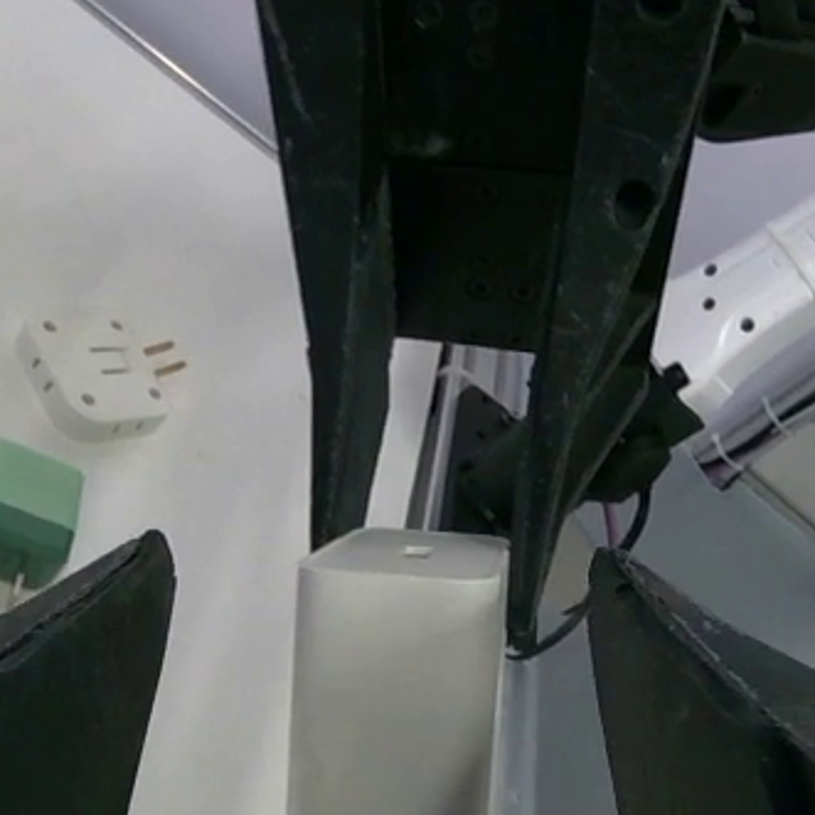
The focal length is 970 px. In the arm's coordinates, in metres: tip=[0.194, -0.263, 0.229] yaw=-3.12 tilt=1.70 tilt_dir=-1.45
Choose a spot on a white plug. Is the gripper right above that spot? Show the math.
White plug: pixel (92, 370)
Spot straight below the gripper: (376, 566)
Error right in the image ~ -0.027 m
Error up in the image ~ 0.241 m
Image right, in the arm's axes = (cos(yaw), sin(yaw)) = (cos(-3.12), sin(-3.12)) = (-1.000, -0.022)
Image up, in the arm's axes = (-sin(yaw), cos(yaw)) = (0.022, -1.000)
Move = error right * image right + error up * image up = -0.027 * (-1.000, -0.022) + 0.241 * (0.022, -1.000) = (0.032, -0.240) m
Target = tip + move = (0.194, -0.263) + (0.032, -0.240) = (0.226, -0.503) m
Length of the move = sqrt(0.032**2 + (-0.240)**2) = 0.242 m
Lined up (within 0.02 m)? 0.242 >= 0.02, so no
